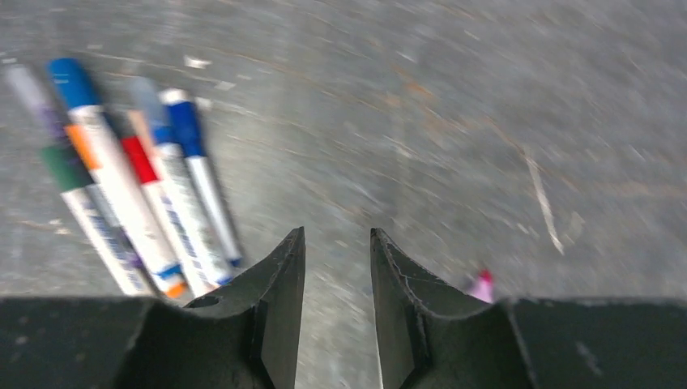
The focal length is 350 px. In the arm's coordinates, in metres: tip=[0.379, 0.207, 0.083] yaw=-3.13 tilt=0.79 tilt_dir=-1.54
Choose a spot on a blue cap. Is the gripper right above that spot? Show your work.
Blue cap: at (70, 80)
Spot straight below the gripper: (341, 211)
Error right in the image: about -0.159 m
Error up in the image: about 0.079 m
Image right, in the arm's axes = (cos(yaw), sin(yaw)) = (cos(-3.13), sin(-3.13)) = (-1.000, -0.012)
Image up, in the arm's axes = (-sin(yaw), cos(yaw)) = (0.012, -1.000)
Move = error right * image right + error up * image up = -0.159 * (-1.000, -0.012) + 0.079 * (0.012, -1.000) = (0.160, -0.077) m
Goal = tip + move = (0.379, 0.207) + (0.160, -0.077) = (0.539, 0.130) m
Length of the move = sqrt(0.160^2 + (-0.077)^2) = 0.178 m
Lined up (within 0.02 m)? 0.178 >= 0.02, so no
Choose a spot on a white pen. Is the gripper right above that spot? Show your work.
White pen: at (175, 97)
Spot straight below the gripper: (341, 211)
Error right in the image: about -0.098 m
Error up in the image: about 0.069 m
Image right, in the arm's axes = (cos(yaw), sin(yaw)) = (cos(-3.13), sin(-3.13)) = (-1.000, -0.012)
Image up, in the arm's axes = (-sin(yaw), cos(yaw)) = (0.012, -1.000)
Move = error right * image right + error up * image up = -0.098 * (-1.000, -0.012) + 0.069 * (0.012, -1.000) = (0.099, -0.068) m
Goal = tip + move = (0.379, 0.207) + (0.099, -0.068) = (0.478, 0.139) m
Length of the move = sqrt(0.099^2 + (-0.068)^2) = 0.120 m
Lined up (within 0.02 m)? 0.120 >= 0.02, so no
